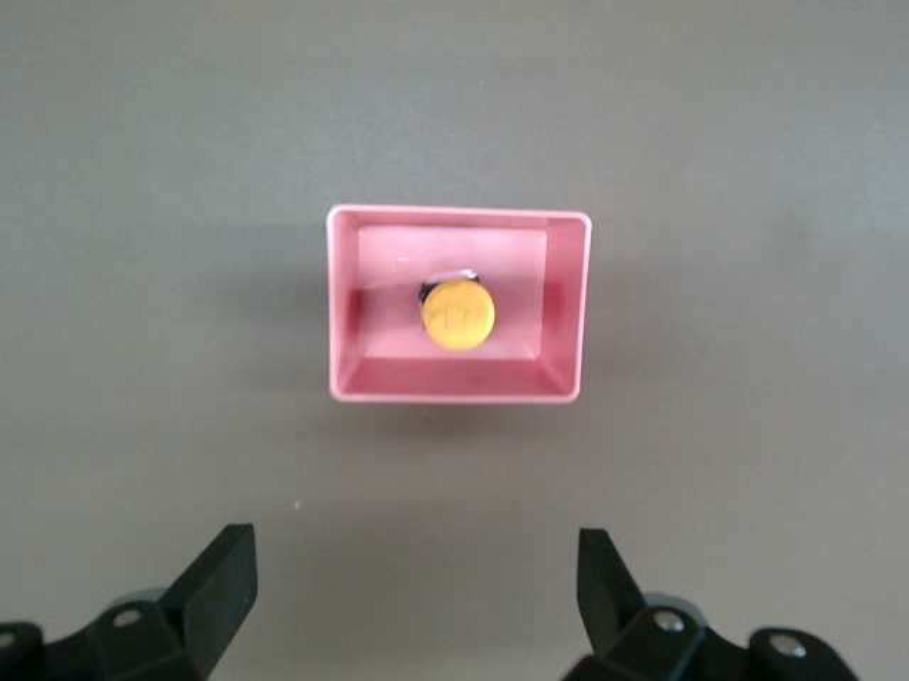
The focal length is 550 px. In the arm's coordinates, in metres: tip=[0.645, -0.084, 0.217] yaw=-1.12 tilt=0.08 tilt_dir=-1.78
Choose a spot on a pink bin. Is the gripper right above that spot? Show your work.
Pink bin: at (564, 305)
Going straight down, the gripper lands at: (418, 400)
Gap right in the picture ≈ 0.091 m
Gap up in the picture ≈ 0.050 m
Picture right, in the arm's axes = (cos(yaw), sin(yaw)) = (cos(-1.12), sin(-1.12)) = (0.436, -0.900)
Picture up, in the arm's axes = (-sin(yaw), cos(yaw)) = (0.900, 0.436)
Move = gap right * picture right + gap up * picture up = 0.091 * (0.436, -0.900) + 0.050 * (0.900, 0.436) = (0.085, -0.060) m
Target = tip + move = (0.645, -0.084) + (0.085, -0.060) = (0.730, -0.144) m
Distance to move = sqrt(0.085^2 + (-0.060)^2) = 0.104 m
Lined up (within 0.02 m)? 0.104 >= 0.02, so no
